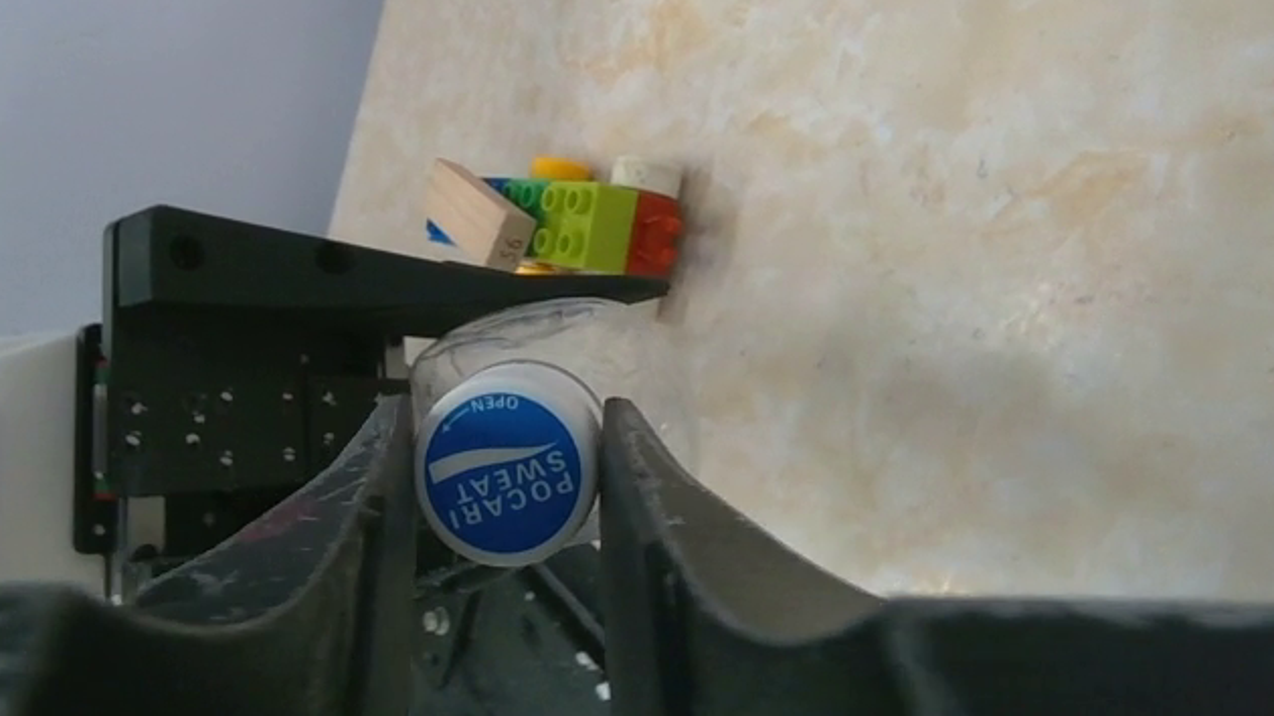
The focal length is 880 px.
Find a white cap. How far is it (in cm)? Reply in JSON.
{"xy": [506, 448], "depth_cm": 13.2}
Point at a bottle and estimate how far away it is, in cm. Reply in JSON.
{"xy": [518, 377], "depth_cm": 13.5}
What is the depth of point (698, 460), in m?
0.318
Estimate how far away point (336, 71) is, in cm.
72.0
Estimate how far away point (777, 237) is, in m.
0.301
